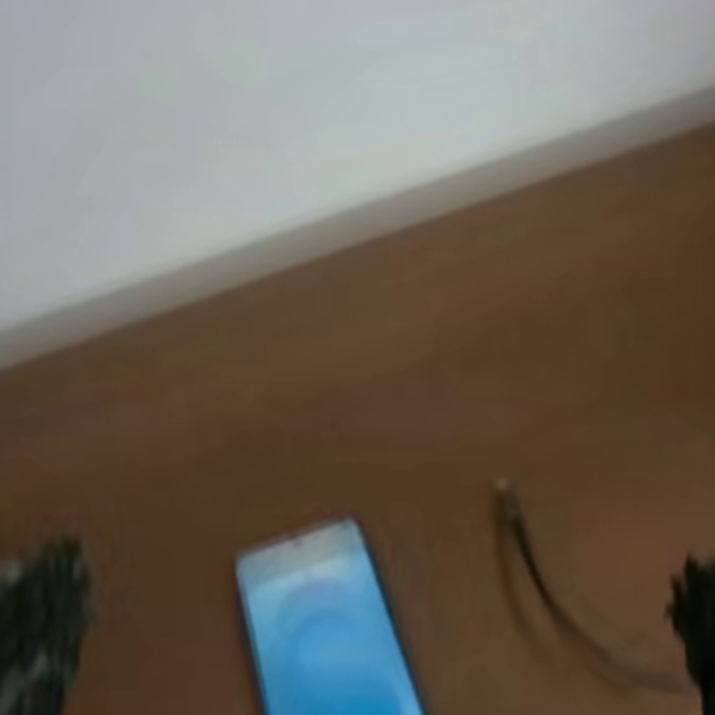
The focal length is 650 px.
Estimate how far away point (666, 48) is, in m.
0.589
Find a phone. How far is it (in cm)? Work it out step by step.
Position in the image: (328, 656)
Opposite edges: (254, 658), (388, 613)
Size in the image = sqrt((388 - 254)**2 + (658 - 613)**2) = 141 px
True size ~ 7.5 cm
Distance from the camera = focal length * true size / size in the image = 650 * 7.5 / 141 = 34.6 cm
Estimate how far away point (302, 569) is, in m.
0.374
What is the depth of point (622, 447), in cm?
41.7
